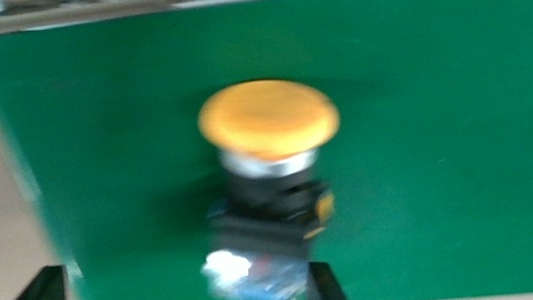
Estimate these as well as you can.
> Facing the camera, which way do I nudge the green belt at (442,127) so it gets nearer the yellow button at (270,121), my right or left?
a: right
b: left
a
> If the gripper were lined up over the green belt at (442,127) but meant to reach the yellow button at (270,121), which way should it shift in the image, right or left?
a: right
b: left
b
